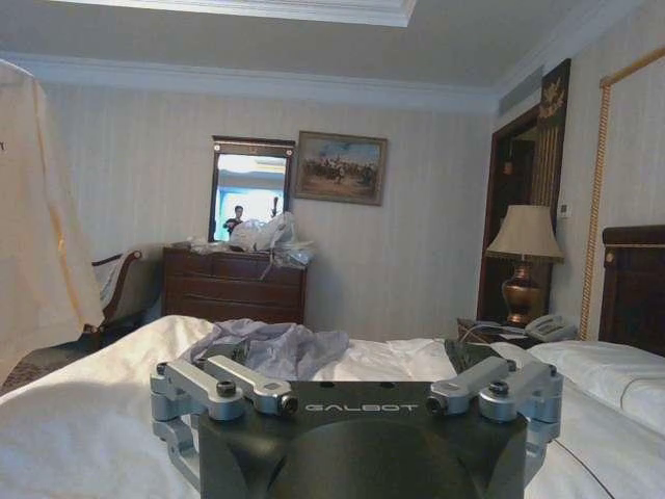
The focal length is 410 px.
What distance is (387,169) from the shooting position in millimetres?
3696

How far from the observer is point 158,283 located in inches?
137.39

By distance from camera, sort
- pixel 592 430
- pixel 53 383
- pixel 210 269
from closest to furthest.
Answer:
pixel 592 430, pixel 53 383, pixel 210 269

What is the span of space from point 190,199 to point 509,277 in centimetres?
288.1

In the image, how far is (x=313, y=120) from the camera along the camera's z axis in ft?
12.106

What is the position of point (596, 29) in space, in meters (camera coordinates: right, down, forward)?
(1.505, -1.249, 2.260)

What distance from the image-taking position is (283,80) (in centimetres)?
368.0

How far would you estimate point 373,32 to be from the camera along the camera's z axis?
2835 mm

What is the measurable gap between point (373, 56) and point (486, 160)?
1.371m

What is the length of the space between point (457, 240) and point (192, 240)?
2354 mm

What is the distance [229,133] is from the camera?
369.7 cm

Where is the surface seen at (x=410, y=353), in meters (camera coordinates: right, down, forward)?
(0.334, 0.404, 1.634)

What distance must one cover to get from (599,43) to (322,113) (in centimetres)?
212.4

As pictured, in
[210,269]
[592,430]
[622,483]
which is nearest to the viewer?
[622,483]

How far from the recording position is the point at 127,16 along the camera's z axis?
9.308 feet

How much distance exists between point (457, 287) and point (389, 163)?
128.2 cm

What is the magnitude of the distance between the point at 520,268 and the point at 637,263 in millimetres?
716

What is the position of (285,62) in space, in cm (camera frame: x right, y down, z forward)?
(-35.6, -160.2, 342.4)

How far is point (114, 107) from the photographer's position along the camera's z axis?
145.57 inches

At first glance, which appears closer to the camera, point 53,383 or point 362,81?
point 53,383

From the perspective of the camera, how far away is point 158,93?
369.1cm

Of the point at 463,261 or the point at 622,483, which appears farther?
the point at 463,261
